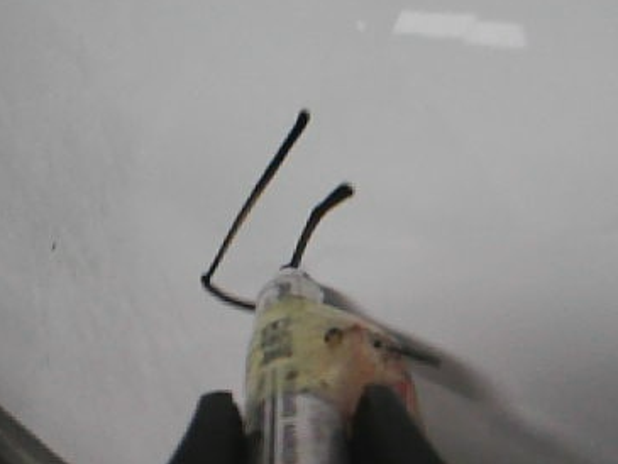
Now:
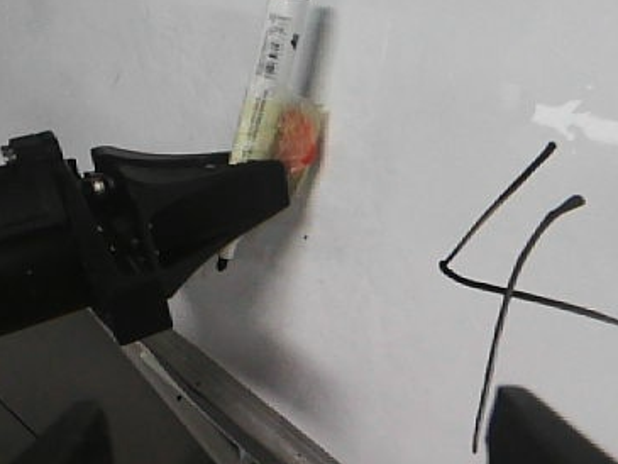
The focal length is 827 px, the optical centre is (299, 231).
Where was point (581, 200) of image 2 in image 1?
[348, 190]
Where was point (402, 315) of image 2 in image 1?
[170, 344]
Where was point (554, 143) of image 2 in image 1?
[306, 111]
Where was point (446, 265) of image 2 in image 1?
[208, 280]
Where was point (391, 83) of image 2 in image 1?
[114, 41]
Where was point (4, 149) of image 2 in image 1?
moved
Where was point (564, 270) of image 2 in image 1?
[339, 284]
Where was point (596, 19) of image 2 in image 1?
out of view
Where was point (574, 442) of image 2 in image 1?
on the gripper
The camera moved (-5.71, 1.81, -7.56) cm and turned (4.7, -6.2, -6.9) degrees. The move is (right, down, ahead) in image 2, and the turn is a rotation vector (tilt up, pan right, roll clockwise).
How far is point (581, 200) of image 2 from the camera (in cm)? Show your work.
In image 1: (348, 190)
Lens distortion: small
Without the rotation = (348, 190) rotated by (-4.7, 6.2, 6.9) degrees = (439, 269)
Disparity in x = 439 − 581 = -142 px
Pixels from centre = 439 − 299 = 140 px
Depth = (focal length × move right − pixels from centre × move ahead) ÷ disparity = (827 × (-5.71) − 140 × (-7.56)) ÷ (-142) = (-4722.17 − (-1058.4)) ÷ (-142) = -3663.77 ÷ (-142) = 25.8 cm
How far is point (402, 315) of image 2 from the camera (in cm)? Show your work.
In image 1: (170, 344)
Lens distortion: small
Without the rotation = (170, 344) rotated by (-4.7, 6.2, 6.9) degrees = (242, 401)
Disparity in x = 242 − 402 = -160 px
Pixels from centre = 242 − 299 = -57 px
Depth = (focal length × move right − pixels from centre × move ahead) ÷ disparity = (827 × (-5.71) − (-57) × (-7.56)) ÷ (-160) = (-4722.17 − 430.92) ÷ (-160) = -5153.09 ÷ (-160) = 32.2 cm
